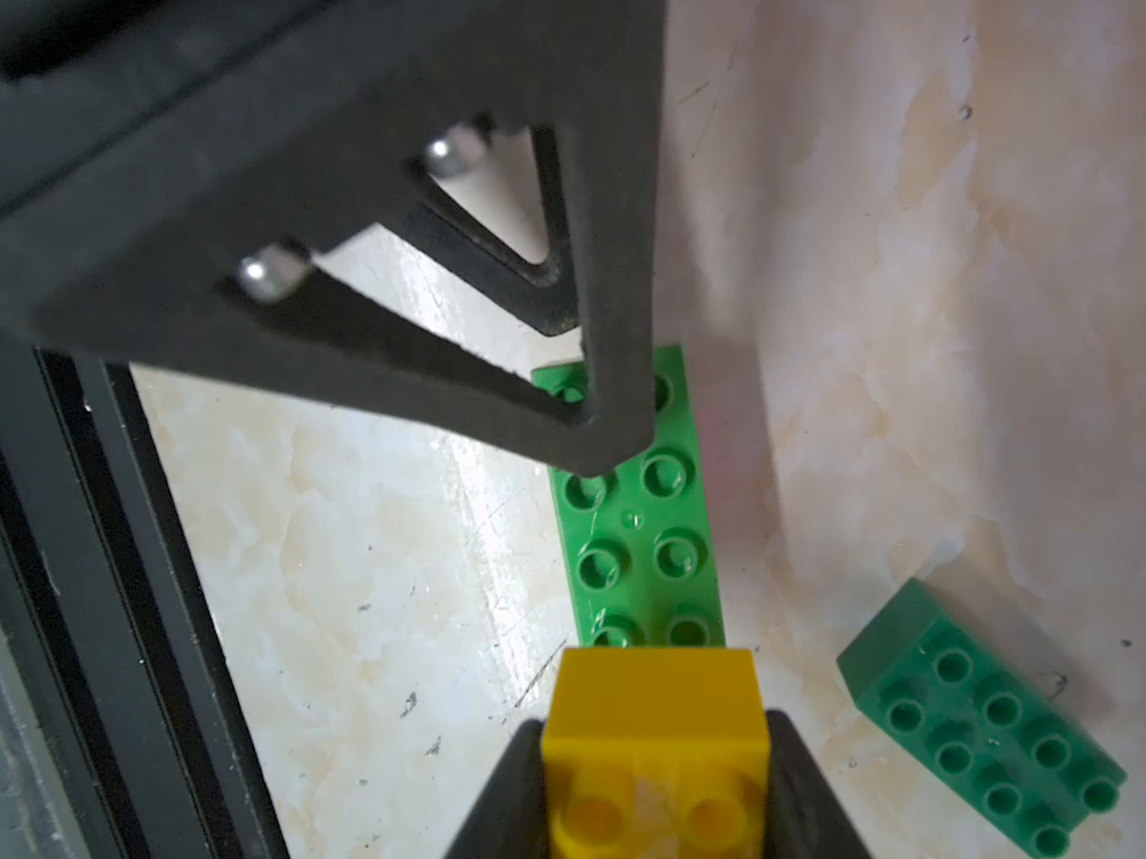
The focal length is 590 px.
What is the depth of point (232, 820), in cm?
17.7
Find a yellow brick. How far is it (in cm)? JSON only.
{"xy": [657, 744], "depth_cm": 8.2}
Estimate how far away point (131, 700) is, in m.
0.174
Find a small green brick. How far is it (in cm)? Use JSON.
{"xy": [925, 678], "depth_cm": 14.7}
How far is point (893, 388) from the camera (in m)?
0.154
